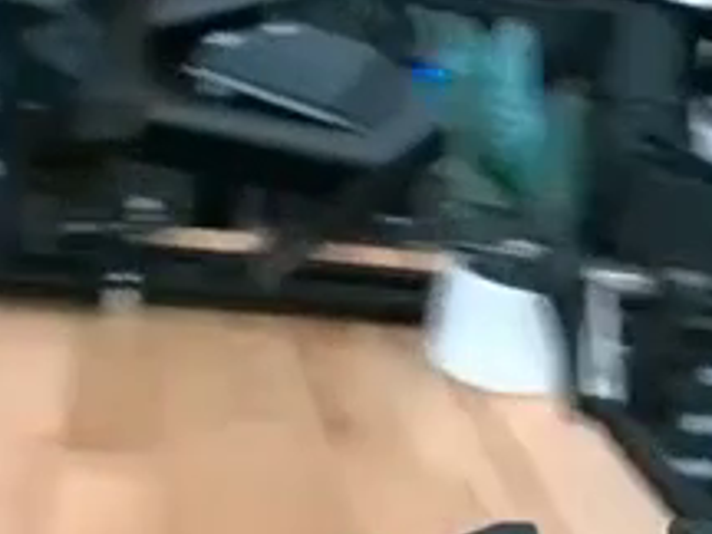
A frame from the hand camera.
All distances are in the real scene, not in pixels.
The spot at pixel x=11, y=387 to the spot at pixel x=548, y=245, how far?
30.9 centimetres.
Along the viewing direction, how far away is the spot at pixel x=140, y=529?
50.6 centimetres.
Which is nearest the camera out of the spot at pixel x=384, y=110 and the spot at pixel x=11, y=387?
The spot at pixel x=11, y=387.
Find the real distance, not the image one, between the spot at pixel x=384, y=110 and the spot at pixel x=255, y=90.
13.9 centimetres.
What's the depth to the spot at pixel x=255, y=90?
109.8 centimetres.
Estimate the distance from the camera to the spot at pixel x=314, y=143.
105.0 centimetres.
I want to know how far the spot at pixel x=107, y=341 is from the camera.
69.8 centimetres.
